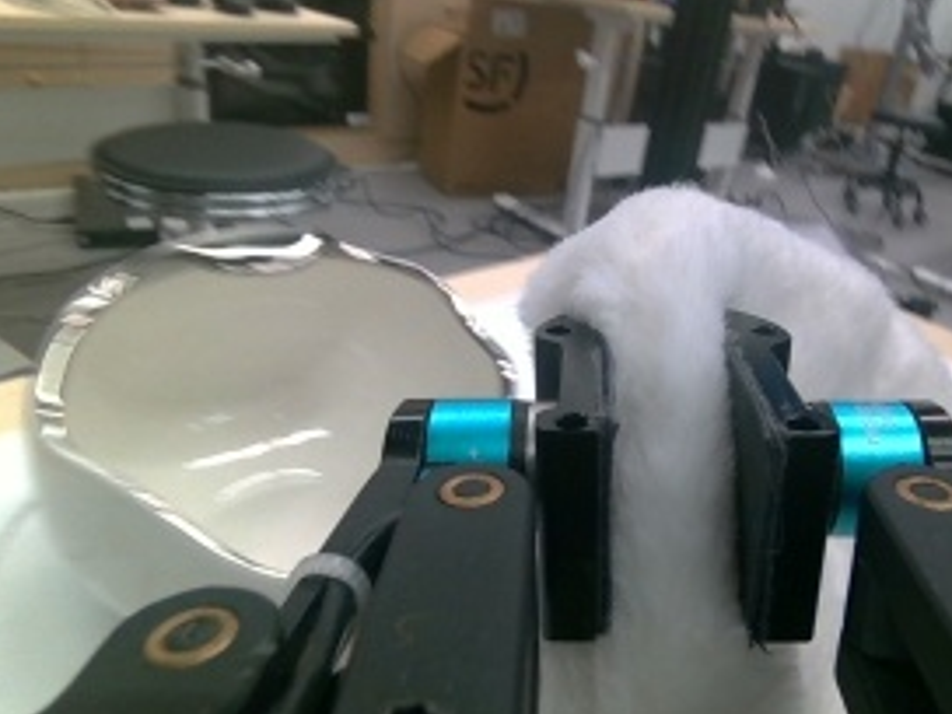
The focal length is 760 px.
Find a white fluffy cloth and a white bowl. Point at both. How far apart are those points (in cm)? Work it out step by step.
White fluffy cloth: at (684, 712), depth ≈ 9.2 cm
White bowl: at (236, 362), depth ≈ 25.9 cm
Gap in the image plane ≈ 13.9 cm
Depth gap = 25.9 - 9.2 = 16.7 cm
Distance = √(gap in the image plane² + depth gap²) = √(13.9² + 16.7²) = 21.7 cm
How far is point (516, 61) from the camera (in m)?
2.570
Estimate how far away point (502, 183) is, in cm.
277.9
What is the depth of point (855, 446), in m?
0.084
